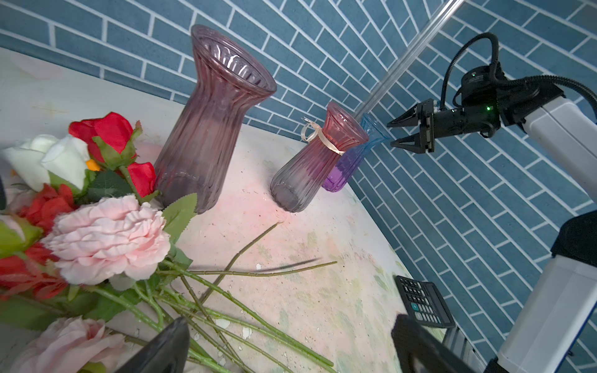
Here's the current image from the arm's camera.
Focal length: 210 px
**Question:** If I'm looking through this camera, how far away is pixel (x=150, y=183)?
[A] 91.2 centimetres [B] 42.1 centimetres [C] 28.6 centimetres [D] 61.9 centimetres
**Answer:** C

**Question:** Pixel (x=430, y=115) — depth?
[A] 73.4 centimetres [B] 45.9 centimetres
**Answer:** B

**Question:** What depth would a depth sensor at the camera report for pixel (x=274, y=32)?
[A] 48.4 centimetres [B] 92.5 centimetres [C] 176.9 centimetres
**Answer:** A

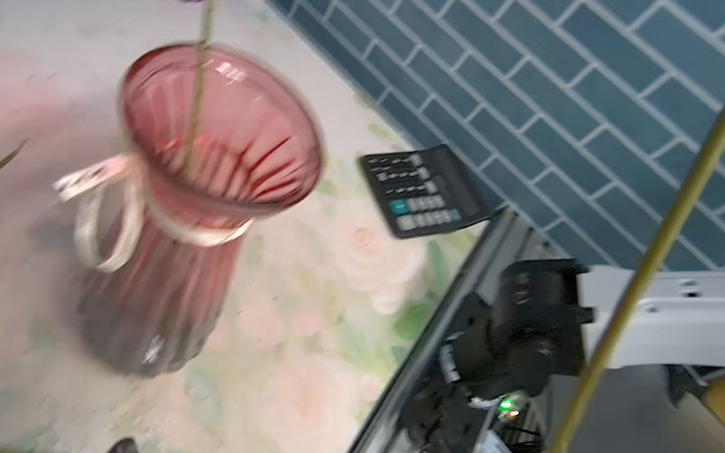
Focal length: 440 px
**Question:** If I'm looking through this camera, how far away is pixel (x=587, y=159)?
[A] 33.5 centimetres [B] 132.9 centimetres [C] 66.7 centimetres
**Answer:** C

**Question:** Pixel (x=301, y=295) — depth?
[A] 28.7 centimetres [B] 44.2 centimetres [C] 18.6 centimetres [D] 12.1 centimetres
**Answer:** B

**Question:** What depth would a depth sensor at the camera report for pixel (x=192, y=425)?
[A] 32.8 centimetres [B] 21.1 centimetres [C] 50.8 centimetres [D] 13.6 centimetres
**Answer:** A

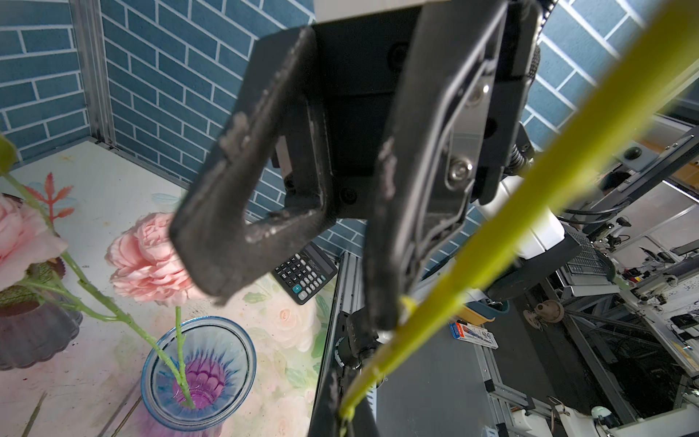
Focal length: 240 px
**Question:** If I'm looking through this camera, how far away is pixel (x=101, y=225)?
[A] 50.0 centimetres [B] 24.1 centimetres [C] 103.8 centimetres [D] 11.6 centimetres
**Answer:** A

**Question:** Pixel (x=290, y=283) — depth?
[A] 94.9 centimetres [B] 61.7 centimetres
**Answer:** B

**Question:** What depth would a depth sensor at the camera report for pixel (x=540, y=264)?
[A] 29.6 centimetres [B] 11.9 centimetres [C] 18.7 centimetres
**Answer:** A

